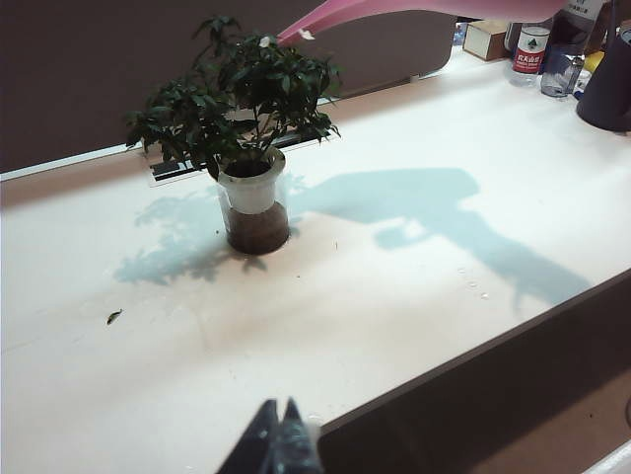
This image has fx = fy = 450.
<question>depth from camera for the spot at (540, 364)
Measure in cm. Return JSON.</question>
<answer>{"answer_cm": 130.3}</answer>
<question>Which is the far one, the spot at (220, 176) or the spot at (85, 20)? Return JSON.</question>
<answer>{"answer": "spot at (85, 20)"}</answer>
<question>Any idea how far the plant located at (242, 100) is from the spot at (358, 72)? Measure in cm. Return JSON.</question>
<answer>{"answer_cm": 61.8}</answer>
